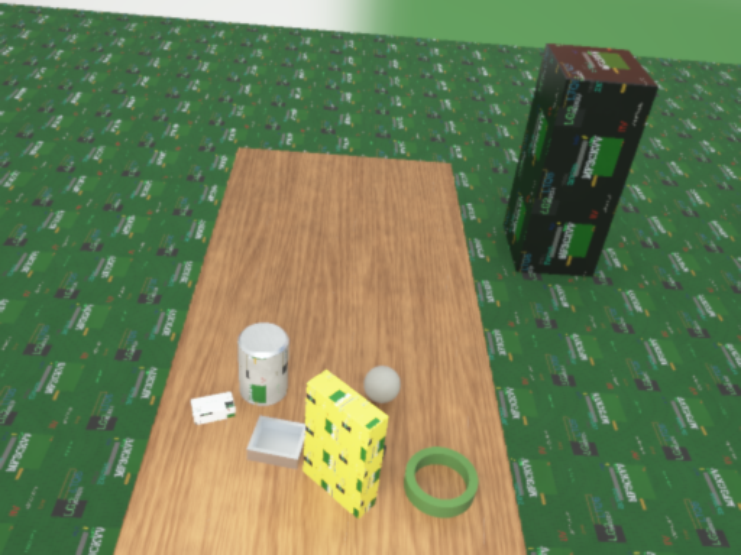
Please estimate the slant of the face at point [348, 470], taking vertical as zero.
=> About 0 deg
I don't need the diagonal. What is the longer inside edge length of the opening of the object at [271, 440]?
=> About 6.1cm
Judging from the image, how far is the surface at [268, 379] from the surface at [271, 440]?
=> About 8.7cm
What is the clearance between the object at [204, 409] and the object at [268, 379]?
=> About 1.7cm
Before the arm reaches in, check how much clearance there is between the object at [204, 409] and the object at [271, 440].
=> About 4.1cm
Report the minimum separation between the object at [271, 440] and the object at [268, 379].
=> About 3.5cm
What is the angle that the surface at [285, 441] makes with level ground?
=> About 0 deg
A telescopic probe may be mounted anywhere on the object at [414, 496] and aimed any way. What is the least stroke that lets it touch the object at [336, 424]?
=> About 4.6cm
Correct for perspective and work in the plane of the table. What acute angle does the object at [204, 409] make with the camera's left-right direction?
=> About 20 deg
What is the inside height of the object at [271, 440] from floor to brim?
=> About 1.7cm
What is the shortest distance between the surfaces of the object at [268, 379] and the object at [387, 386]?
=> About 11.7cm
